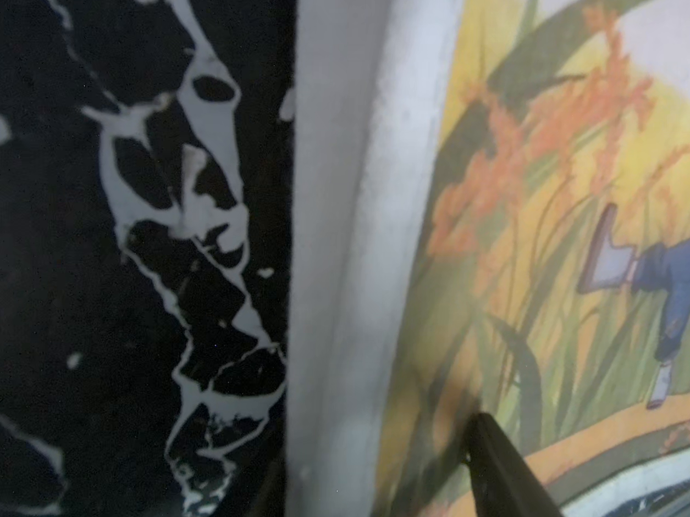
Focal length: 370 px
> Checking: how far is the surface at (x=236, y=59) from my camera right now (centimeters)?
7.1
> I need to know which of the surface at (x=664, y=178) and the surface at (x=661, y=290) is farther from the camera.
surface at (x=661, y=290)
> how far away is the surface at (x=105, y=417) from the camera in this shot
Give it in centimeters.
8.8
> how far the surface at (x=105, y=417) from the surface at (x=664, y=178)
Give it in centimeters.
13.9
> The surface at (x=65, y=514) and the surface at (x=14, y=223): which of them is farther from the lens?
surface at (x=65, y=514)
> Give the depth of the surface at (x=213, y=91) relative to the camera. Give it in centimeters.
7.2
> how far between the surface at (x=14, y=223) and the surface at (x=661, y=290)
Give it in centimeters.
15.6
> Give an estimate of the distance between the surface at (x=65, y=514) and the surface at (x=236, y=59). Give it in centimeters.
9.8
